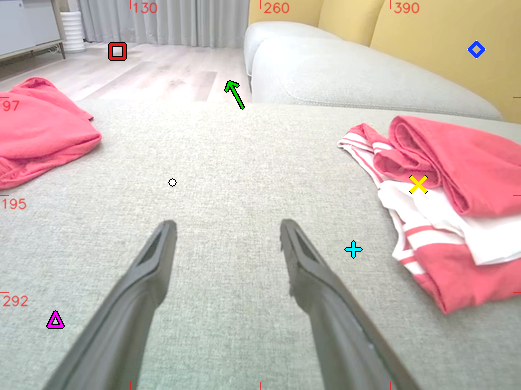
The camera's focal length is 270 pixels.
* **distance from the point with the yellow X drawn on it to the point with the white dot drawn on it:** 8 inches
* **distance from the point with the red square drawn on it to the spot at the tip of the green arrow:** 65 inches
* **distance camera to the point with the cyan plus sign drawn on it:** 7 inches
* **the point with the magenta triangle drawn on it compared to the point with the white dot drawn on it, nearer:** The point with the magenta triangle drawn on it
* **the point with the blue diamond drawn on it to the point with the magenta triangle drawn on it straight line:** 45 inches
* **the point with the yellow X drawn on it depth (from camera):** 8 inches
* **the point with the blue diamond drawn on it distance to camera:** 33 inches
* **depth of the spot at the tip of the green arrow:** 78 inches
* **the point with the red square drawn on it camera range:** 106 inches
